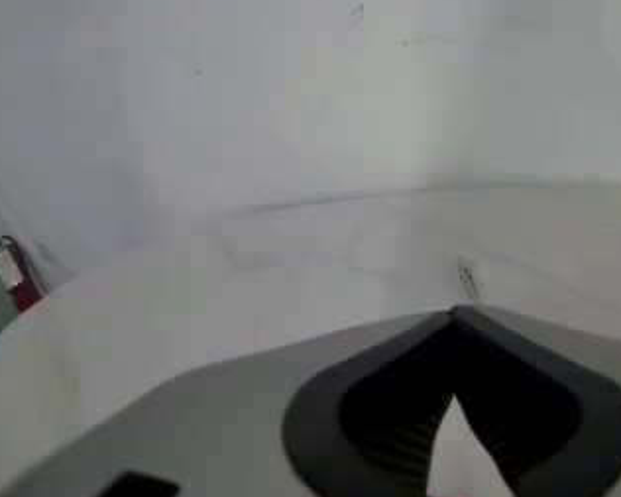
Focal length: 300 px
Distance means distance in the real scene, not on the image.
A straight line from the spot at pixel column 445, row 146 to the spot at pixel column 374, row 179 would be 101 millimeters long.
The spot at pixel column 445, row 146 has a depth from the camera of 312 millimeters.
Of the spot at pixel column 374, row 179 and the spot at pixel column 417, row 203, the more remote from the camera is the spot at pixel column 374, row 179.
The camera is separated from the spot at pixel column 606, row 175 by 248 millimeters.
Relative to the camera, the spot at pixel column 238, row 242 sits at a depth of 307 millimeters.
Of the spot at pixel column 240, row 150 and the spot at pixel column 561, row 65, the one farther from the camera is the spot at pixel column 240, row 150.
